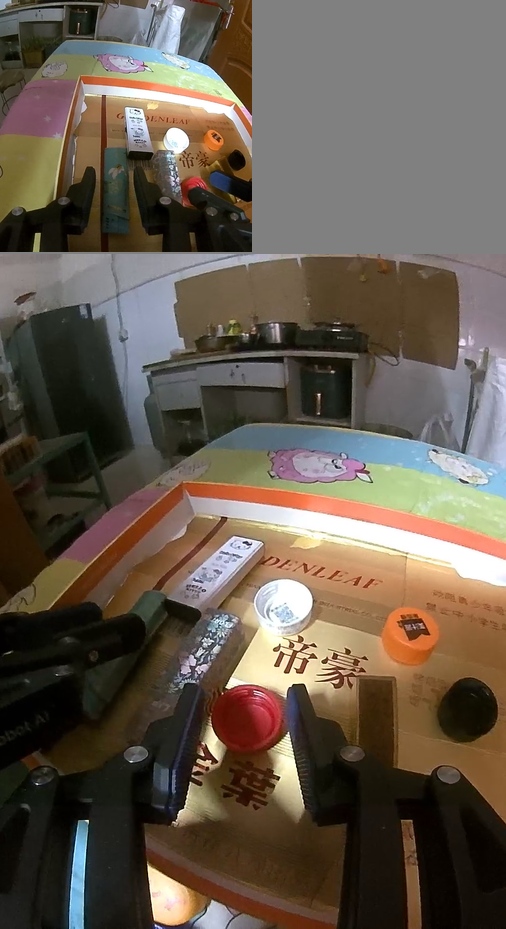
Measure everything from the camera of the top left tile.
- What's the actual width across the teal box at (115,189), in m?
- Roughly 0.022 m.
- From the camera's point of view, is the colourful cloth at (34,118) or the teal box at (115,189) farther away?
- The colourful cloth.
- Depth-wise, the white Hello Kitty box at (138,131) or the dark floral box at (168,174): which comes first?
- The dark floral box.
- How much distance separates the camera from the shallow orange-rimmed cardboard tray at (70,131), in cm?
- Roughly 15.3 cm.
